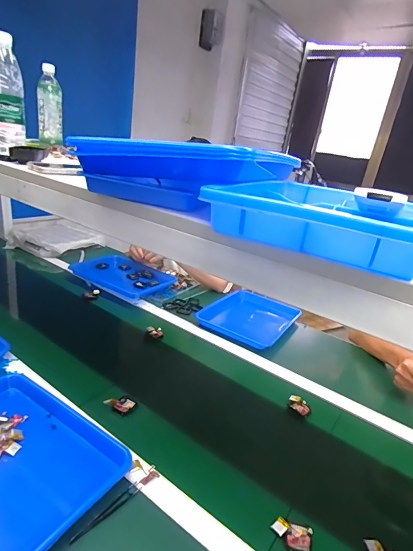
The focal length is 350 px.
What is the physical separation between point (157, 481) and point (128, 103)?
7.408 ft

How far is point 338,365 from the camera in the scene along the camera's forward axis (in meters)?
0.991

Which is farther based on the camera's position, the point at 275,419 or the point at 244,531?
the point at 275,419

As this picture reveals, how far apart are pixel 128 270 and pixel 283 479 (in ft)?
2.818

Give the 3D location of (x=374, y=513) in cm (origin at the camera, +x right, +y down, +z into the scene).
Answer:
(48.9, 69.6, 98.9)

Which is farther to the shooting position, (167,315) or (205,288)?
(205,288)

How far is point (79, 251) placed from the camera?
1439 millimetres

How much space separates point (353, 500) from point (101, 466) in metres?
0.891

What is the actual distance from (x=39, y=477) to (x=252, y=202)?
0.503 metres

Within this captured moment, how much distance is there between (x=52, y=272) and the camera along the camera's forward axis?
138.0 centimetres

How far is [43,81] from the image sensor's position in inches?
36.11

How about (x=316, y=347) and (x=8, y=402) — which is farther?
(x=316, y=347)

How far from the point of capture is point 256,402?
77.5 cm

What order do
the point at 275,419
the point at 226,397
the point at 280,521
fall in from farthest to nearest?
the point at 226,397, the point at 275,419, the point at 280,521

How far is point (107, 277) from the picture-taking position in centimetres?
123.6

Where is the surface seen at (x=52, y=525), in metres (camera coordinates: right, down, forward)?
(-0.196, 0.319, 0.421)

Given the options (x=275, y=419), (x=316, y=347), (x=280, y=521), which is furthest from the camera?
(x=316, y=347)

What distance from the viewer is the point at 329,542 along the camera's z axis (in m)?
0.468

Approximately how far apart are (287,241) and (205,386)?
61.8cm

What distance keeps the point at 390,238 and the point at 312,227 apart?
0.062 metres

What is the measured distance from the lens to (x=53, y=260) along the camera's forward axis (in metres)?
1.285

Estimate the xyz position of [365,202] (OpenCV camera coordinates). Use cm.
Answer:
(17.0, -7.7, 38.0)

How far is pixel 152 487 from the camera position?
51.7 centimetres
